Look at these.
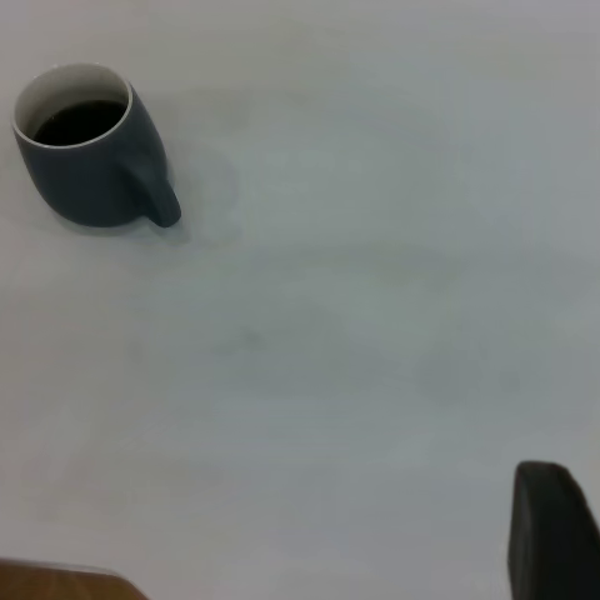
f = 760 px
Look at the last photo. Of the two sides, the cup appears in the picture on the left.
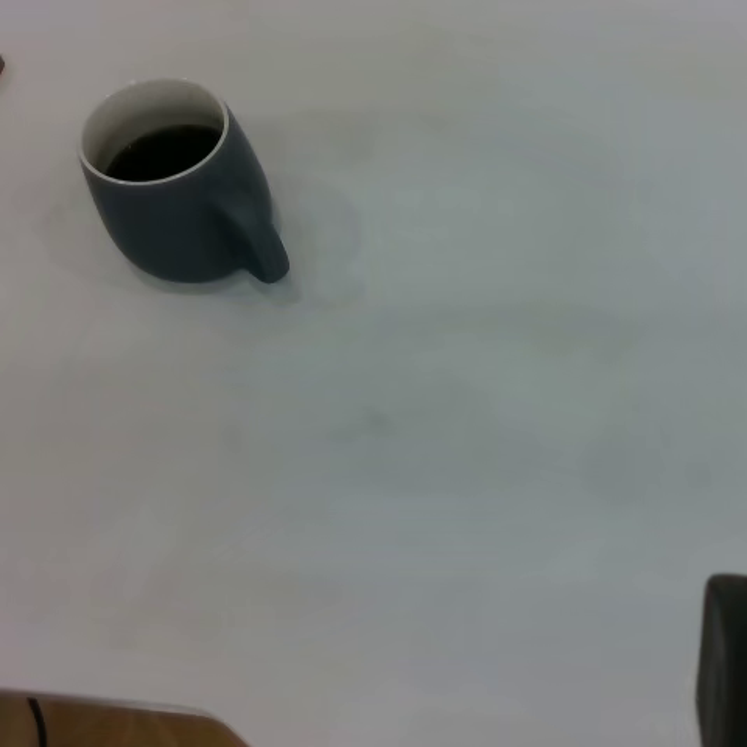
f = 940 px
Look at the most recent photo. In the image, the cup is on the left.
